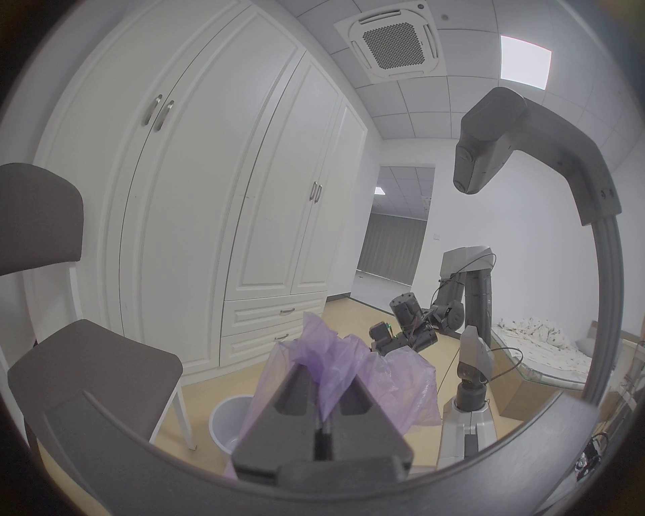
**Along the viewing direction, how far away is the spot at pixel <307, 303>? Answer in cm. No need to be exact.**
Around 115 cm.

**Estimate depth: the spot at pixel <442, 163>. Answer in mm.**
Around 2098 mm.

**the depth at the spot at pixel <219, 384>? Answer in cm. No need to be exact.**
Around 67 cm.

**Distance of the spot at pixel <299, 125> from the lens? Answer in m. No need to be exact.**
Around 0.72 m.

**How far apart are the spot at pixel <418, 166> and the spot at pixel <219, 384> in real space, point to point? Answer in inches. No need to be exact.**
Around 135 in.

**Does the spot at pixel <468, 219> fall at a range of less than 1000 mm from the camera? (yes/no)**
No.

